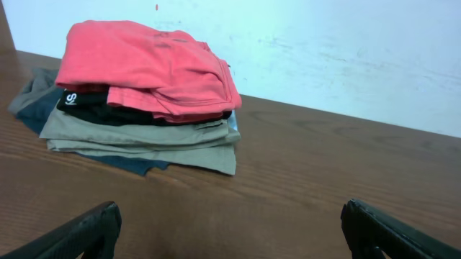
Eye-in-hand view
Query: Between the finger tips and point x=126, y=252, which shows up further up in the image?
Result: In the image, the finger tips appear further up.
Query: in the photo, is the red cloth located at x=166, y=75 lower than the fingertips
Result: No.
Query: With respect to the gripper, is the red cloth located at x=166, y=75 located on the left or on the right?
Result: Going by the photo, left.
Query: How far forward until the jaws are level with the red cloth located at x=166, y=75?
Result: 0.232 m forward.
